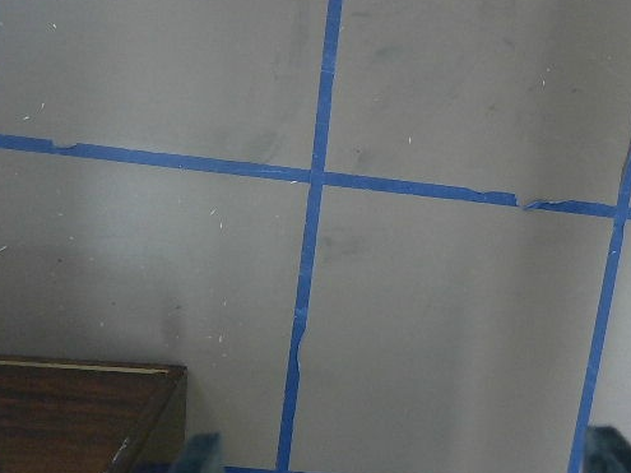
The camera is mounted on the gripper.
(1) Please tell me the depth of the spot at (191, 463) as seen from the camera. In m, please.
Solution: 0.131m
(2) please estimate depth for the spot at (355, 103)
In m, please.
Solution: 0.430m
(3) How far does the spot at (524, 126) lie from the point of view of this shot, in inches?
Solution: 17.1in
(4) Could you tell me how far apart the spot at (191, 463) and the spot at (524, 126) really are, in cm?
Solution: 37.8cm
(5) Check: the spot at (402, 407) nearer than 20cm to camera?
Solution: Nope
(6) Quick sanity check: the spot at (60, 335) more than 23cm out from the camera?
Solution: Yep
